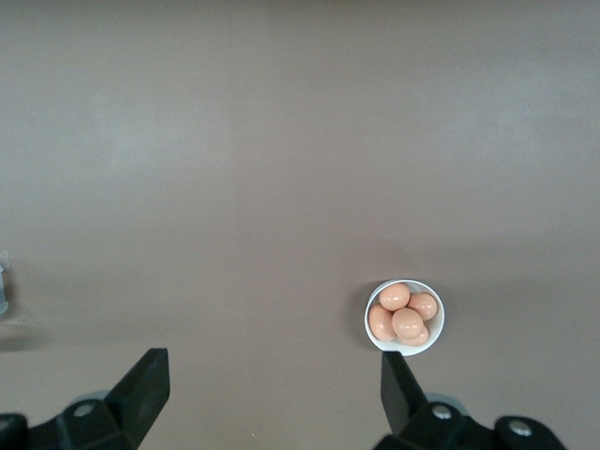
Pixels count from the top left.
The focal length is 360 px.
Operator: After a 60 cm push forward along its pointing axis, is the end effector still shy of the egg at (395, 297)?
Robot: no
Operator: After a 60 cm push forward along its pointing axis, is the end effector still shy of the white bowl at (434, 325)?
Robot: no
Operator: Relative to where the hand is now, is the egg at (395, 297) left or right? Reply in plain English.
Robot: Going by the photo, right.
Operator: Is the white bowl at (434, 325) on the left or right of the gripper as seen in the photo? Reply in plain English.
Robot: Confirmed: right.
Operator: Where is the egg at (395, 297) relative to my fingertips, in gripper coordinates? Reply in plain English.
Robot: Move 15.0 cm right, 8.7 cm down and 35.8 cm forward.
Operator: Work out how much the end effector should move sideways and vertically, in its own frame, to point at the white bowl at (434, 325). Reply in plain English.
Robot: It's 21.3 cm right and 13.3 cm down.
